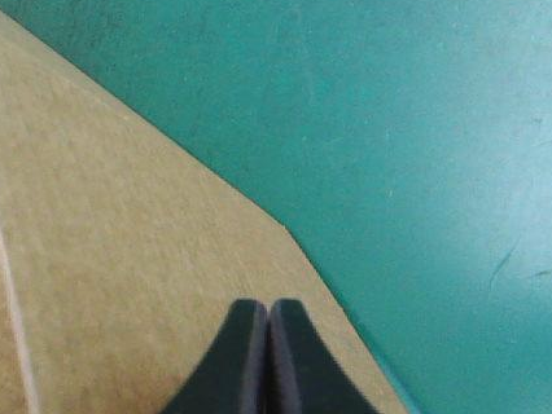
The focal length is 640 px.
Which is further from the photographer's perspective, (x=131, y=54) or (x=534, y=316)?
(x=131, y=54)

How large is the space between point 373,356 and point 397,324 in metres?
0.016

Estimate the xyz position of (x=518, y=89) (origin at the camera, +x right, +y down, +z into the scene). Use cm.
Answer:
(8.9, -4.3, 23.6)

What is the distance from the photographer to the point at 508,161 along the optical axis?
0.236 m

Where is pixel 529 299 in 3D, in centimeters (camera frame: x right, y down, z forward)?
(8.8, 3.2, 22.9)

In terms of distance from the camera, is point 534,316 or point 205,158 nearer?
point 534,316

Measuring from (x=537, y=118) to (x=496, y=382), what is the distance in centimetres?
9.5

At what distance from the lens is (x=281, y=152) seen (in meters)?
0.283

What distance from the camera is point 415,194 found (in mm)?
251

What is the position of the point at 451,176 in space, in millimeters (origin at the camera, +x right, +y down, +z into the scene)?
(66, -12, 245)

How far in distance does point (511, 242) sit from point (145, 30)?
0.681 feet

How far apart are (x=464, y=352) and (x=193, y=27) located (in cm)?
19.4

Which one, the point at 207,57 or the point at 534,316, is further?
the point at 207,57

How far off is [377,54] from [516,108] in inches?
2.36

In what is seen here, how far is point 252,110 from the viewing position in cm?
29.2

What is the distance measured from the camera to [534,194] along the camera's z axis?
231 millimetres

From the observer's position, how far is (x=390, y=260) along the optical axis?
0.254m

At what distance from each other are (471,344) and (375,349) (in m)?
0.037

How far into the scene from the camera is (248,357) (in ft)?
0.314

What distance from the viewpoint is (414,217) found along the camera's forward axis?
0.251m

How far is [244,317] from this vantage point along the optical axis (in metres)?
0.109
